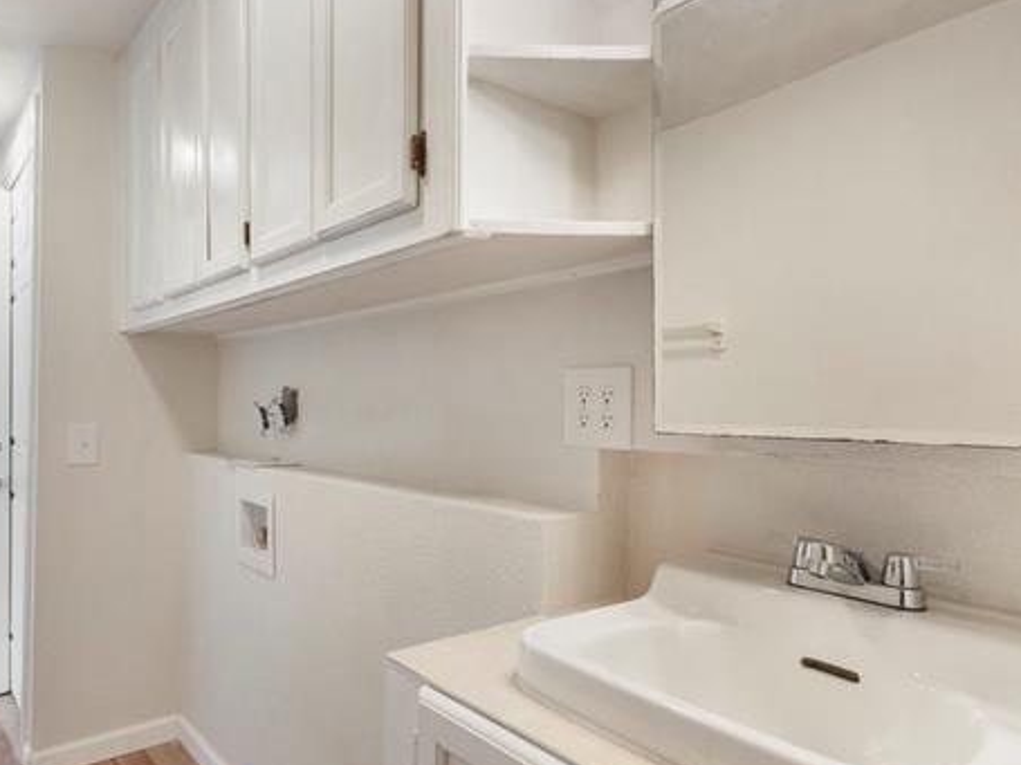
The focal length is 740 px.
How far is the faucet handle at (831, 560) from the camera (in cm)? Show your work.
Edges: (793, 552), (869, 569)
Actual size ≈ 9.3 cm
Size in pixels = √((869 - 793)² + (569 - 552)²) = 78 px
Distance from the camera = focal length · actual size / size in pixels = 740 · 9.3 / 78 = 88.2 cm
